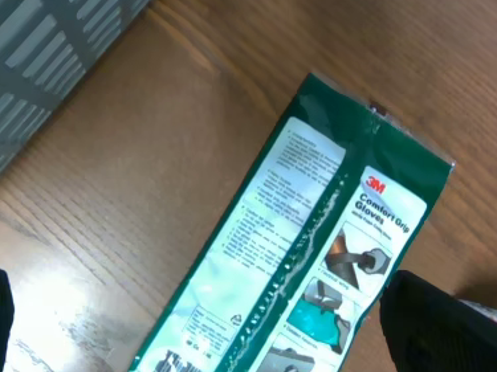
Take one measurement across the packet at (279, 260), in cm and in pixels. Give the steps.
Physical size ≈ 12.9 cm
Edges: (219, 224), (366, 313)
Size in the image = √((366 − 219)² + (313 − 224)²) = 172 px
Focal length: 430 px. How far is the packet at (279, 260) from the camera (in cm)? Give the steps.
Depth = focal length × physical size / size in the image = 430 × 12.9 / 172 = 32.2 cm
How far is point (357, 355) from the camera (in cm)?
33.0
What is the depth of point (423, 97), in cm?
35.3
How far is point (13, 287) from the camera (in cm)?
32.2
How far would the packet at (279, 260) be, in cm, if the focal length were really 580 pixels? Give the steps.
Depth = focal length × physical size / size in the image = 580 × 12.9 / 172 = 43.5 cm
